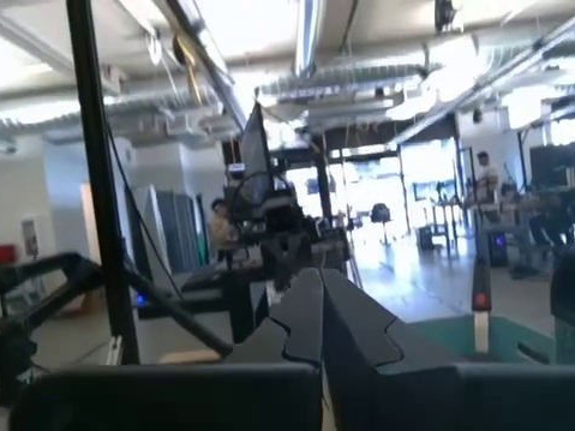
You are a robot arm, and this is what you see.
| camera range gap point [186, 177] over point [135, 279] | 4.8 m |
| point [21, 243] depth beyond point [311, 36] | 1.1 m |
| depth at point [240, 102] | 4.5 m |
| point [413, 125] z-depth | 5.3 m |
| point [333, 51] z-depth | 4.4 m |
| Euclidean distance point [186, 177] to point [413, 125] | 3.2 m |
